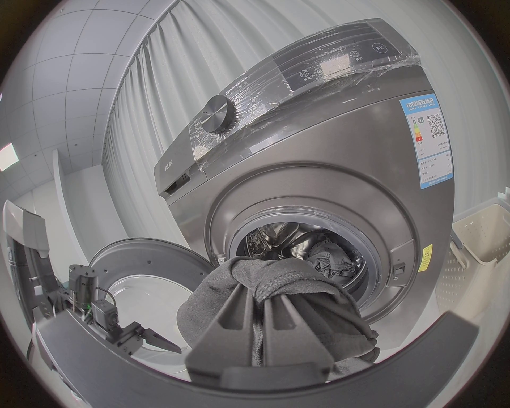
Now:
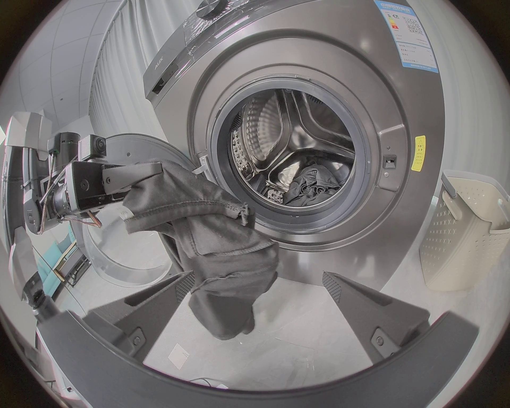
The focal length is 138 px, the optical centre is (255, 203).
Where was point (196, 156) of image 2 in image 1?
[214, 256]
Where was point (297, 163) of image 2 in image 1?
[308, 240]
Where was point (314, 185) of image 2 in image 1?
[329, 267]
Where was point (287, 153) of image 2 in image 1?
[298, 233]
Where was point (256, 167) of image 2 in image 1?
[268, 244]
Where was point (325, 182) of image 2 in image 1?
[339, 265]
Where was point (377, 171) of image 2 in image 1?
[387, 277]
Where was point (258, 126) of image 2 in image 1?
hidden
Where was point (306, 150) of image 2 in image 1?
[317, 230]
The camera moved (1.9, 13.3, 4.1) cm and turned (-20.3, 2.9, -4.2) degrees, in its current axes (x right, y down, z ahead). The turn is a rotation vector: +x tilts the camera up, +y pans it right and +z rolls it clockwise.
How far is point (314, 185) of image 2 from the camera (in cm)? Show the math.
In image 1: (329, 267)
Lens distortion: too large to triangulate
Depth by eye ≈ 43.0 cm
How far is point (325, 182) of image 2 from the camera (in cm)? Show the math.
In image 1: (339, 265)
Lens distortion: too large to triangulate
Depth by eye ≈ 39.1 cm
